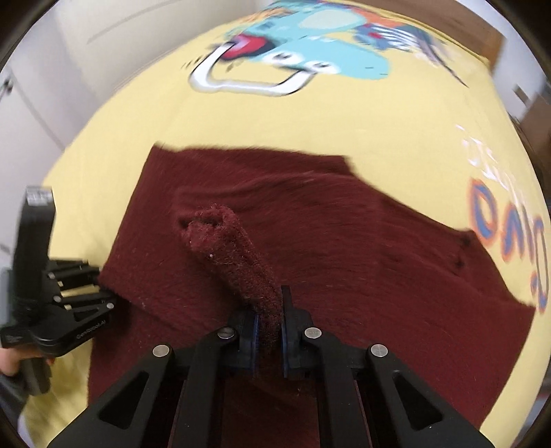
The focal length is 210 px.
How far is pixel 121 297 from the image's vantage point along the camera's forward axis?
149mm

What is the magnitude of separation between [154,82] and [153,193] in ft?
1.27

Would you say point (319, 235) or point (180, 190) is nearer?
point (319, 235)

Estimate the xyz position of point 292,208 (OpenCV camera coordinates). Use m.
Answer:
(0.015, -0.020, 0.157)

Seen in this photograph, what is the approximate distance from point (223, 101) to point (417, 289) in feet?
1.07

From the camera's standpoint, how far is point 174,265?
0.477ft

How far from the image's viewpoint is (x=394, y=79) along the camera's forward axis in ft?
0.96

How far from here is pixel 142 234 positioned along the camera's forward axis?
0.525ft

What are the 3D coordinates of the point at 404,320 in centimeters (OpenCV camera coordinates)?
(10.3, 6.6, 13.2)

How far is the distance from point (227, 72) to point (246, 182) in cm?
29.5

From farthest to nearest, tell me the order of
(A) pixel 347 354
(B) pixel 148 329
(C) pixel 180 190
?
(C) pixel 180 190 → (B) pixel 148 329 → (A) pixel 347 354

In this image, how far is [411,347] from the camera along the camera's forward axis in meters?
0.12

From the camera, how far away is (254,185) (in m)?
0.16

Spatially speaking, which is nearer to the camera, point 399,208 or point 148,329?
point 148,329

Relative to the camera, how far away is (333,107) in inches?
9.44

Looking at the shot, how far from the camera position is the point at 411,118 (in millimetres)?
236

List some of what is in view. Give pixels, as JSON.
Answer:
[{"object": "sleeve", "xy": [234, 255]}]

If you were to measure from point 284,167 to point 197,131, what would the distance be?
0.466 feet
